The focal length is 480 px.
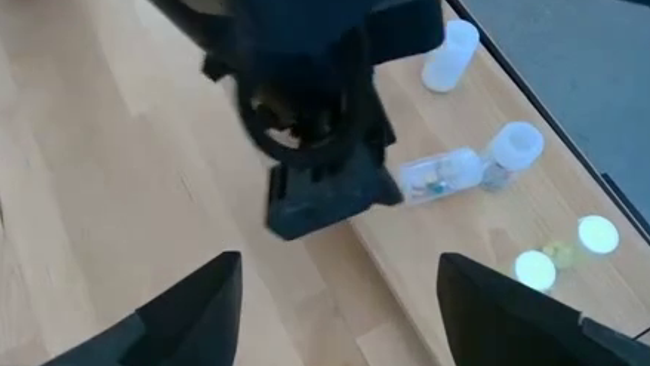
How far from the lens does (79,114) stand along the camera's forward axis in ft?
1.53

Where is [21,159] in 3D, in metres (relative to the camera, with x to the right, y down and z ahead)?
(-0.298, -0.024, 0.446)

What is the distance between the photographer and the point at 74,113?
0.47 meters

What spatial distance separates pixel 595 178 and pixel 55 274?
47.4cm

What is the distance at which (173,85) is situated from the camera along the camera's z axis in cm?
48.6

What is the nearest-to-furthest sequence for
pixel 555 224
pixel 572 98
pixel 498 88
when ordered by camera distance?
pixel 555 224 → pixel 498 88 → pixel 572 98

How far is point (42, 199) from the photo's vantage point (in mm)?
431

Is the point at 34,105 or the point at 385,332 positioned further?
the point at 34,105

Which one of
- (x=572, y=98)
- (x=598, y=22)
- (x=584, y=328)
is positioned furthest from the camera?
(x=598, y=22)

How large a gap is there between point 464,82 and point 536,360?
1.322 ft

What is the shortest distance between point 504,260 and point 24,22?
544 millimetres

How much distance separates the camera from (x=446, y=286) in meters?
0.10

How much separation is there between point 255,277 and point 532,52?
1.50m

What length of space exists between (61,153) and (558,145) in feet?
1.50

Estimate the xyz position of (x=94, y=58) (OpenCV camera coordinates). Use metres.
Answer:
(-0.247, -0.133, 0.494)

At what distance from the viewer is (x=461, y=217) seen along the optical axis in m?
0.40

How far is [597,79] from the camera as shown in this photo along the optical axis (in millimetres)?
1595

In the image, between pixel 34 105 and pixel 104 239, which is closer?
pixel 104 239

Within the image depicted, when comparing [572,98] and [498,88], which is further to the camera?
[572,98]

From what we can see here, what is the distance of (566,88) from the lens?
1574mm

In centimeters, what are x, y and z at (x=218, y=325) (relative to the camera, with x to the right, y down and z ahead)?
(-1.9, 2.6, 8.4)

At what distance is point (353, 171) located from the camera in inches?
8.40

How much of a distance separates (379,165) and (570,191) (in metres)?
0.25
